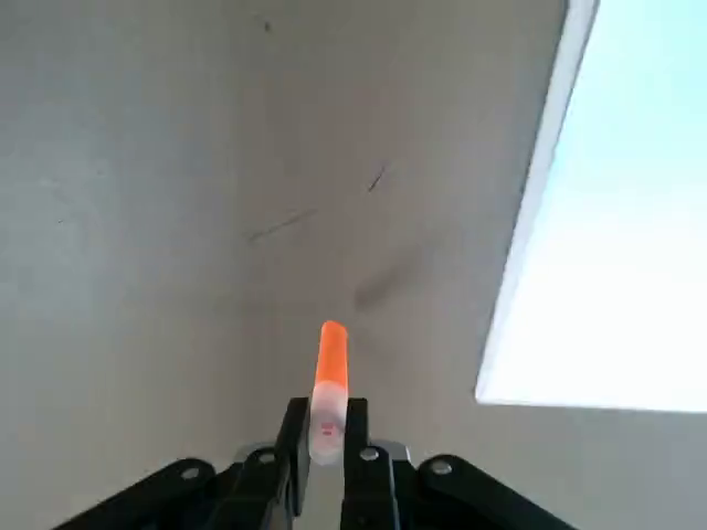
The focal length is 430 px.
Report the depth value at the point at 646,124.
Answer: ~9.5 inches
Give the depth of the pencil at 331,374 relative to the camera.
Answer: ~6.9 inches
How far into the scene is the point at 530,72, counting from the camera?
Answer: ~9.1 inches
